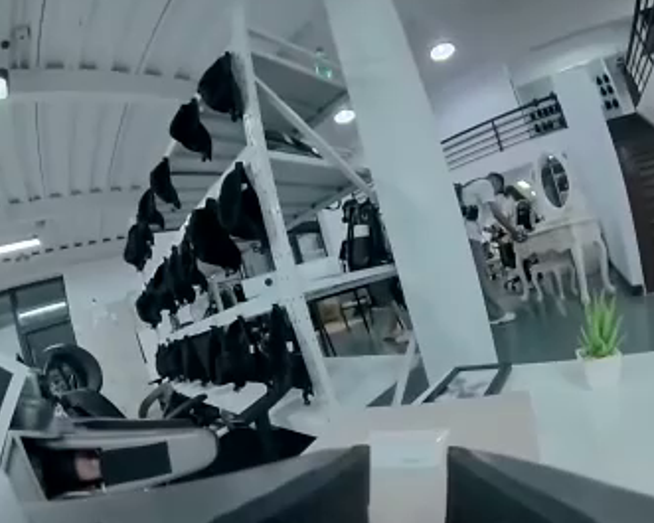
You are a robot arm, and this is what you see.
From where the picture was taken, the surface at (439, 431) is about 0.8ft away.
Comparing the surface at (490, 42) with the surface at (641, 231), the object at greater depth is the surface at (490, 42).
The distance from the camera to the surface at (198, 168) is 5.6ft.
